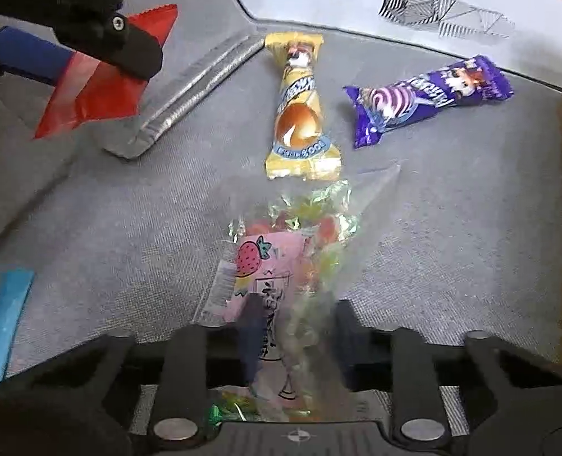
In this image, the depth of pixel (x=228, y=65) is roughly 29.8 cm.
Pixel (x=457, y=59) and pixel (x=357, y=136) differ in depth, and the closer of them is pixel (x=357, y=136).
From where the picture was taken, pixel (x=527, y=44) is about 29.1 cm away.
